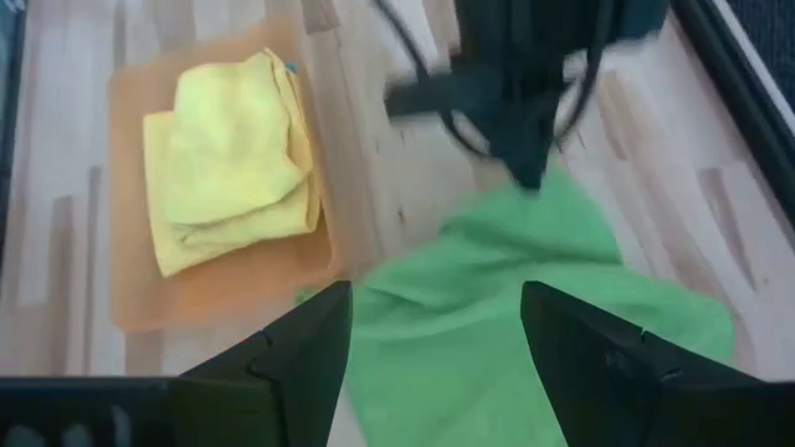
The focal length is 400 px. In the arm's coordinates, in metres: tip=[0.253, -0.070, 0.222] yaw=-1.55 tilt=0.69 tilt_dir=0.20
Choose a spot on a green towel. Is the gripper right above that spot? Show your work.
Green towel: at (445, 389)
Spot straight below the gripper: (453, 336)
Offset right in the picture ≈ -0.008 m
Offset up in the picture ≈ -0.040 m
Picture right, in the arm's axes = (cos(yaw), sin(yaw)) = (cos(-1.55), sin(-1.55)) = (0.021, -1.000)
Picture up, in the arm's axes = (-sin(yaw), cos(yaw)) = (1.000, 0.021)
Move = offset right · picture right + offset up · picture up = -0.008 · (0.021, -1.000) + (-0.040) · (1.000, 0.021) = (-0.040, 0.007) m
New position = tip + move = (0.253, -0.070) + (-0.040, 0.007) = (0.213, -0.063) m
Distance to move = √((-0.040)² + 0.007²) = 0.041 m
Lined up (within 0.02 m)? 0.041 ≥ 0.02, so no
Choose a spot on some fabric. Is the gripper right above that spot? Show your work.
Fabric: at (232, 196)
Spot straight below the gripper: (453, 336)
Offset right in the picture ≈ -0.184 m
Offset up in the picture ≈ 0.115 m
Picture right, in the arm's axes = (cos(yaw), sin(yaw)) = (cos(-1.55), sin(-1.55)) = (0.021, -1.000)
Picture up, in the arm's axes = (-sin(yaw), cos(yaw)) = (1.000, 0.021)
Move = offset right · picture right + offset up · picture up = -0.184 · (0.021, -1.000) + 0.115 · (1.000, 0.021) = (0.111, 0.186) m
New position = tip + move = (0.253, -0.070) + (0.111, 0.186) = (0.364, 0.116) m
Distance to move = √(0.111² + 0.186²) = 0.217 m
Lined up (within 0.02 m)? 0.217 ≥ 0.02, so no
